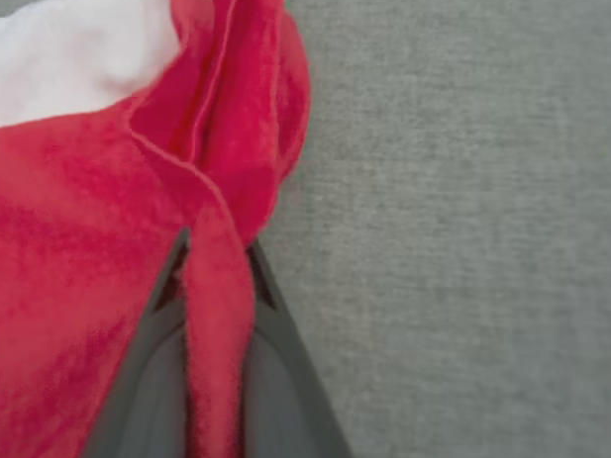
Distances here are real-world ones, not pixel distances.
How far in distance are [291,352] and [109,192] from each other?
0.053m

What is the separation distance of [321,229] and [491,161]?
0.041 meters

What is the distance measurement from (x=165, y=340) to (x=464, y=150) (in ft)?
0.270

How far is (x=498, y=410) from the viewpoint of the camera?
10.3cm

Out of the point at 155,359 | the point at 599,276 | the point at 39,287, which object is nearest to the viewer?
the point at 155,359

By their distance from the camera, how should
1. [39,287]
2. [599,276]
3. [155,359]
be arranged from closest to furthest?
[155,359] < [39,287] < [599,276]

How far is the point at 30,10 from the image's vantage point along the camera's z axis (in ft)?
0.365

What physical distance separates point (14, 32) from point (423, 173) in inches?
4.19

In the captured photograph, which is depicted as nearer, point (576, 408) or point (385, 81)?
point (576, 408)

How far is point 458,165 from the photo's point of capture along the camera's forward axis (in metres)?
0.118

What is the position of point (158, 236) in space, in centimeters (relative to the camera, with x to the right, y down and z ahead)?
(-2.9, 0.2, 9.6)

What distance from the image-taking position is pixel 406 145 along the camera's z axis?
0.392 ft

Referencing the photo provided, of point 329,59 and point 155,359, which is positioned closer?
point 155,359

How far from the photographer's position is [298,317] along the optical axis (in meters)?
0.104

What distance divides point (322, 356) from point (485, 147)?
60mm

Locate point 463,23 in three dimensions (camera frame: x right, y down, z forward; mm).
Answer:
(40, -53, 133)

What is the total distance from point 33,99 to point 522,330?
0.118 meters

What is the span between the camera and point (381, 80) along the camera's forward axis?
0.125 m

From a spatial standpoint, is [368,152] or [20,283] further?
[368,152]

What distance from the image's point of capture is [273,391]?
67 millimetres

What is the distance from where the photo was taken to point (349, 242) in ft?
0.362

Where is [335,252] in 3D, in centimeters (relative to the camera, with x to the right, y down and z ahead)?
(0.6, 0.5, 10.9)

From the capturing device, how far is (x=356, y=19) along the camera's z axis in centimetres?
13.2
